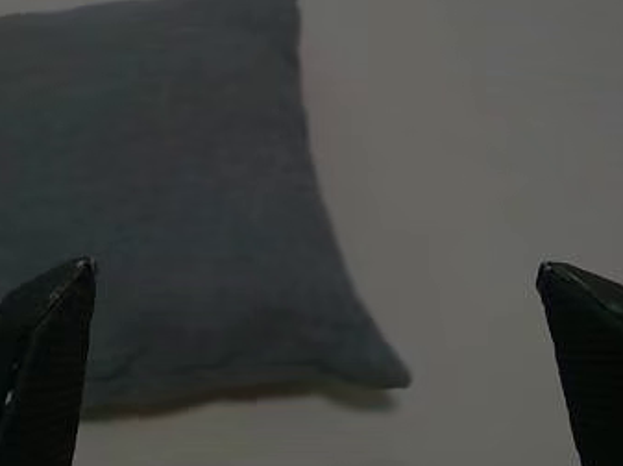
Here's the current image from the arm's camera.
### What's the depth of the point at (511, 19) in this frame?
0.565 metres

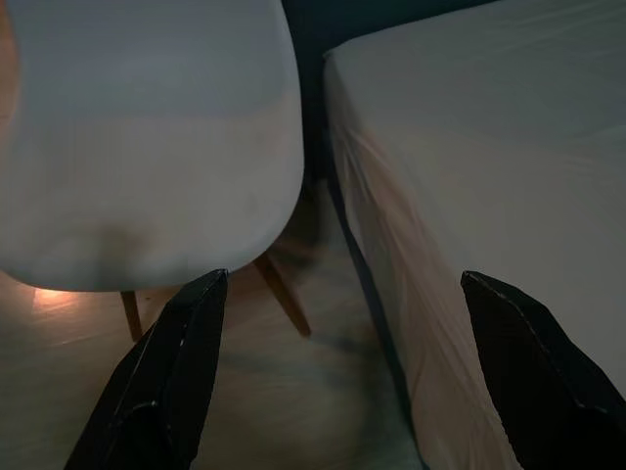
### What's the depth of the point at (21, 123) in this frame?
0.581 metres

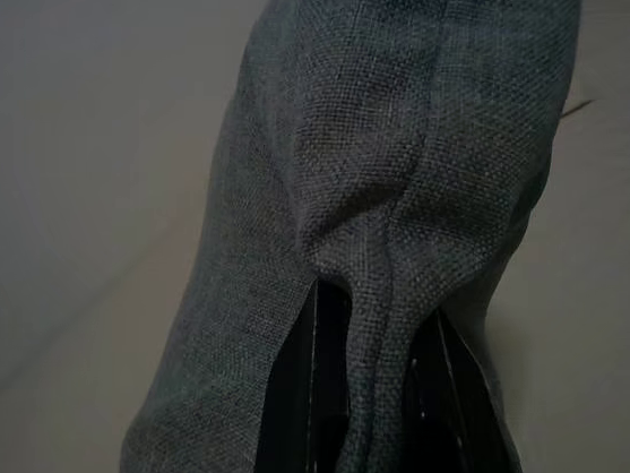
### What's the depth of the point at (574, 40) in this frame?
0.080 metres

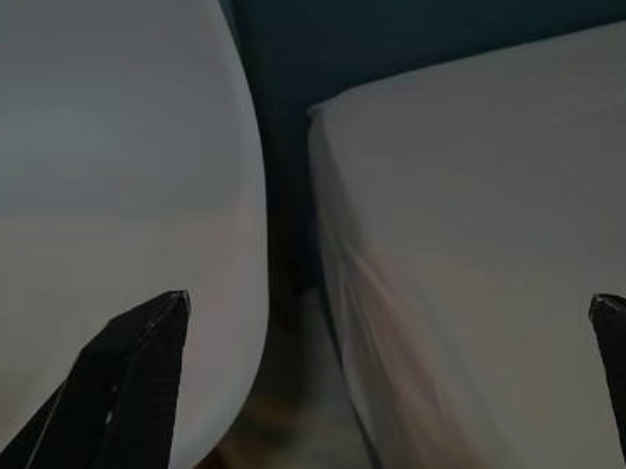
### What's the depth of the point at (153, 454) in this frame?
0.093 metres

